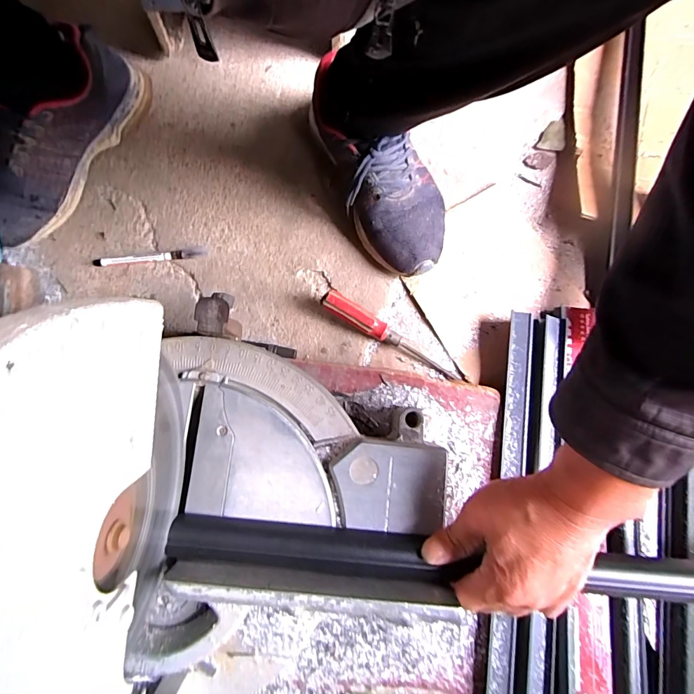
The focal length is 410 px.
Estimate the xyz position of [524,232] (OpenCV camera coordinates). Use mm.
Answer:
(234, -151, 534)

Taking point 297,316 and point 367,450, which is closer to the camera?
point 367,450

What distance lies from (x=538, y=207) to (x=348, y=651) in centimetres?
57.0

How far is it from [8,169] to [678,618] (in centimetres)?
86.6

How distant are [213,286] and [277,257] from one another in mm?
89

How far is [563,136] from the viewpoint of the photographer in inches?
21.76

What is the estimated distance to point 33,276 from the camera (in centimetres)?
25.5

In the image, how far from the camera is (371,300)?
1.669 ft

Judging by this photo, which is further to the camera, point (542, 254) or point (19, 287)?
point (542, 254)

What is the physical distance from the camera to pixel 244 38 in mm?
588

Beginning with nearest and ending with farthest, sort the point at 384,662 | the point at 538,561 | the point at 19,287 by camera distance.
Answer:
the point at 19,287 → the point at 538,561 → the point at 384,662

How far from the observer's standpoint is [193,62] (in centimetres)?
58.1

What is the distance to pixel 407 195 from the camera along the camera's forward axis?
477 millimetres

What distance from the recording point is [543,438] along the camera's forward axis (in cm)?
45.4

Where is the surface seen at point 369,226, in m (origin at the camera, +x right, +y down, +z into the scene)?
(0.027, -0.146, 0.488)

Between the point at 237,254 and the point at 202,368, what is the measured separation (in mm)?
185

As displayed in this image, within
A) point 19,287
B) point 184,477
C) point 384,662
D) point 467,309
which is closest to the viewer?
point 19,287

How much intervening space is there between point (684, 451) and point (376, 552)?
0.236 meters

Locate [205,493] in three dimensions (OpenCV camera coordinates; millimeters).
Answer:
(-127, 132, 366)

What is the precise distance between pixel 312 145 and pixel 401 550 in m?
0.508

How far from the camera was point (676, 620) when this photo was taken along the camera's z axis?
1.316 feet

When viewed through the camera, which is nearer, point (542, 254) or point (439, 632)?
point (439, 632)

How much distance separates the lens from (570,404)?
0.267 m
